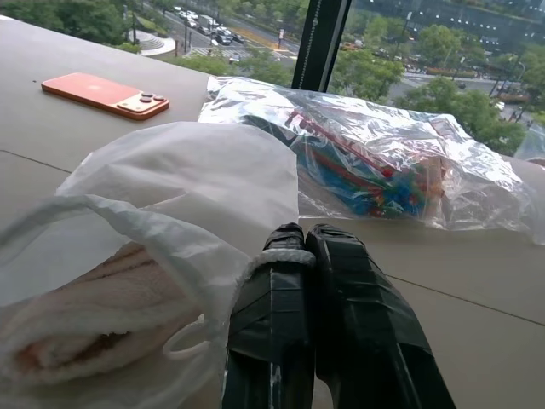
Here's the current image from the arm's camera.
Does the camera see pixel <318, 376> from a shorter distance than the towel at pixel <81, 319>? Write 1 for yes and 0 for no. 1
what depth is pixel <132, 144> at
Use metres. About 0.201 m from the camera.
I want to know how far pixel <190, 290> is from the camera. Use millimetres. It's 99 mm away.
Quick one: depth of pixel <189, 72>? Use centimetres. Its depth is about 62.1 cm.
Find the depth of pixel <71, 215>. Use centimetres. Around 12.9 cm.
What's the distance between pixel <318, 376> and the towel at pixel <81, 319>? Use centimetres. They're about 9.9 cm apart.
